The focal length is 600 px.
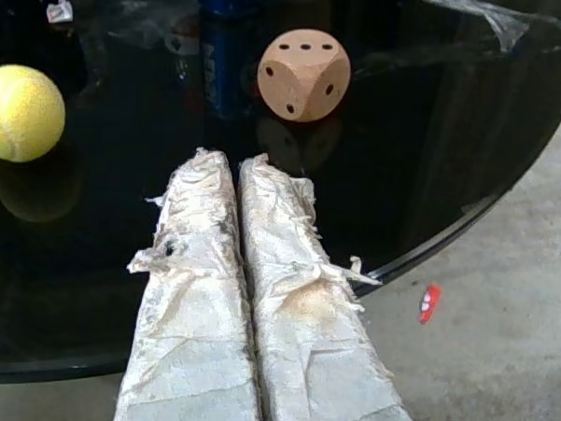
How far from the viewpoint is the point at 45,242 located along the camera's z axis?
0.368 m

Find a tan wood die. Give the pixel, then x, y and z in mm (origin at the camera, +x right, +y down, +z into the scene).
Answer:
(302, 75), at (13, -94, 424)

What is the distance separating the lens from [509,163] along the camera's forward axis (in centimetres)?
44.1

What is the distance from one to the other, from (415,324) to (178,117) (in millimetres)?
529

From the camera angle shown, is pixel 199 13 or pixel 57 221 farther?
pixel 199 13

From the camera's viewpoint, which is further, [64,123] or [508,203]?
[508,203]

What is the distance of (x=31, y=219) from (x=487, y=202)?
0.300 m

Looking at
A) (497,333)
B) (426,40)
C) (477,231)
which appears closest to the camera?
(426,40)

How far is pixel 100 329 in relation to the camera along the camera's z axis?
33.0cm

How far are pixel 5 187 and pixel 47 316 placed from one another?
116 millimetres

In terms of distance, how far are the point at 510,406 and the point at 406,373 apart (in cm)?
12.5

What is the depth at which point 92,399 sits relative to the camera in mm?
740

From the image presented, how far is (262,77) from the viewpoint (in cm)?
44.5

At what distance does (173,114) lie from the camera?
17.89 inches

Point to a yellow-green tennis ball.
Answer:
[17, 113]

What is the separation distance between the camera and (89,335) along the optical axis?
1.071 ft

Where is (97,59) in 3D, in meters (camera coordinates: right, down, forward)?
(-0.158, -0.130, 0.496)

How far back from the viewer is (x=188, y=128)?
444 millimetres

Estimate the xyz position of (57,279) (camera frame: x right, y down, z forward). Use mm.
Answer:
(-137, 42, 349)
